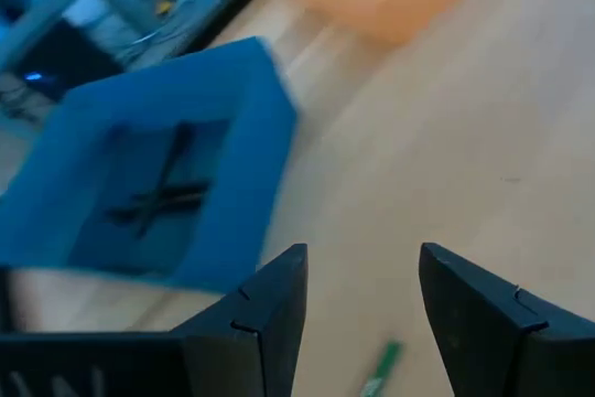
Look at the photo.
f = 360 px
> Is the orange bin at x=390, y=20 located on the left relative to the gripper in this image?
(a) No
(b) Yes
(a) No
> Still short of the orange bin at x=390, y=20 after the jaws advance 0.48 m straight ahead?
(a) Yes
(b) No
(b) No
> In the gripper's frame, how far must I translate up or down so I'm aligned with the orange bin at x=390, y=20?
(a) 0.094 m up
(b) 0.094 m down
(a) 0.094 m up
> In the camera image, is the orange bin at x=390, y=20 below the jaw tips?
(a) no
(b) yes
(a) no
